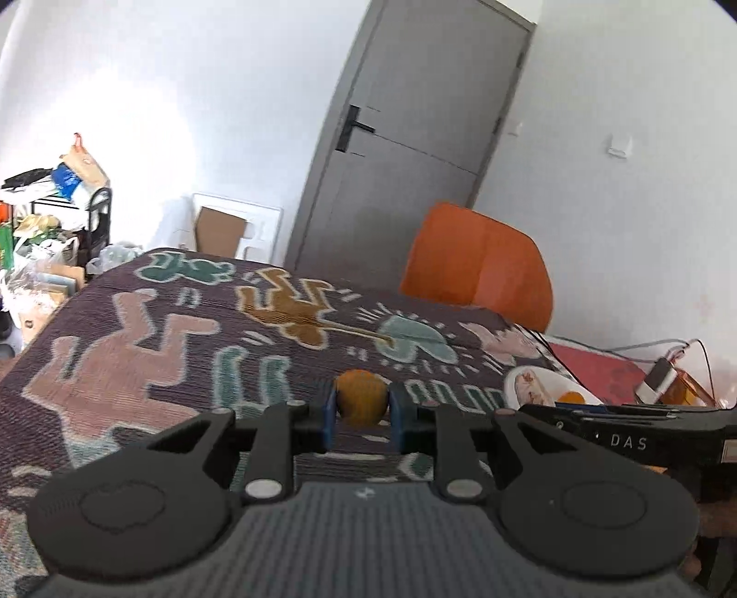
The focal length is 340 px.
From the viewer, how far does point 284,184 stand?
1.54 meters

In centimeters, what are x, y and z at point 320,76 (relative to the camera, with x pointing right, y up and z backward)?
(-21.0, 107.2, -131.9)

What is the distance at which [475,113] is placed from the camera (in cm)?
153.4

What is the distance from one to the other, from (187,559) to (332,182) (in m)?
1.68

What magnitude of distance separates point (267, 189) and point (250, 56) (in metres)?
0.68

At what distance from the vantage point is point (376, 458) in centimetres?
25.2

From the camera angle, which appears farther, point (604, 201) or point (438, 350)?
point (604, 201)

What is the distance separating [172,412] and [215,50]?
1667 mm

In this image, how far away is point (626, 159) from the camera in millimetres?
852

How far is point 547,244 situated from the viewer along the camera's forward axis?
1.23 metres

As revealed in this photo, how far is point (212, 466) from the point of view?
0.07 m

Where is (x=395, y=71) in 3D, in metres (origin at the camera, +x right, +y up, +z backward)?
(0.144, 1.133, -1.365)

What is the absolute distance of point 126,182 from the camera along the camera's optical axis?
1328mm

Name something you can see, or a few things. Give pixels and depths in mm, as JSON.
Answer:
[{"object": "small round orange fruit", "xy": [362, 401], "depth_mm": 130}]

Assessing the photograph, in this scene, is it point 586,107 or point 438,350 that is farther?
point 586,107

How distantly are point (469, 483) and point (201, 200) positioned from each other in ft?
5.61

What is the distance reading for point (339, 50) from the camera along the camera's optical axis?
126.7 centimetres

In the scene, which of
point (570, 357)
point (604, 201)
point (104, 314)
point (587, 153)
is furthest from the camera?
point (587, 153)
